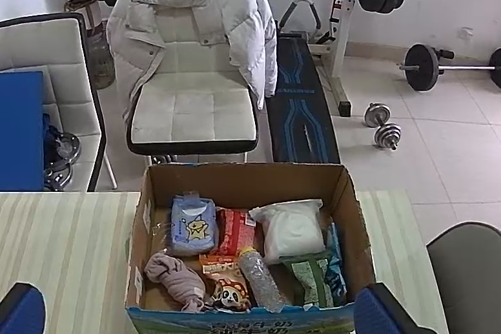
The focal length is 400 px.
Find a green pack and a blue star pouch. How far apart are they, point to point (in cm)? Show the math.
Green pack: at (308, 279), depth: about 55.2 cm
Blue star pouch: at (190, 227), depth: about 64.7 cm
Difference across the image: about 18.4 cm
Depth difference = 64.7 - 55.2 = 9.5 cm
Distance = sqrt(difference across the image^2 + depth difference^2) = sqrt(18.4^2 + 9.5^2) = 20.7 cm
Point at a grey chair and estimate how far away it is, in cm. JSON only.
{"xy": [485, 302], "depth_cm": 49.1}
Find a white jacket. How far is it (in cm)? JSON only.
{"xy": [237, 16], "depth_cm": 132.2}
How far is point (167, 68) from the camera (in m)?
1.496
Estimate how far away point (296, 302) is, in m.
0.577
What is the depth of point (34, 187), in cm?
111.8
